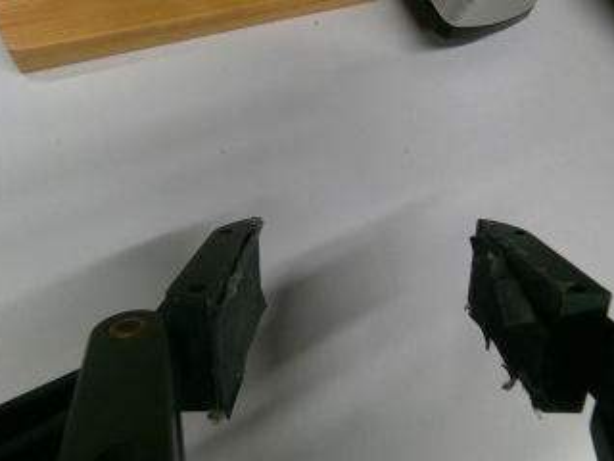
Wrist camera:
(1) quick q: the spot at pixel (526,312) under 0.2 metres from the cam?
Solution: yes
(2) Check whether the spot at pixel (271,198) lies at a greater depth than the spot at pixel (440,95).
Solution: no
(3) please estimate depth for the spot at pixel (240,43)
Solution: The camera is separated from the spot at pixel (240,43) by 0.148 metres.
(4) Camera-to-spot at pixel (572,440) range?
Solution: The camera sees the spot at pixel (572,440) at a depth of 0.136 metres.
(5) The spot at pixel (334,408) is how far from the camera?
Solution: The camera is separated from the spot at pixel (334,408) by 0.123 metres.
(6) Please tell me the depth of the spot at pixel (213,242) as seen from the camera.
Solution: Measured from the camera, the spot at pixel (213,242) is 0.087 metres away.
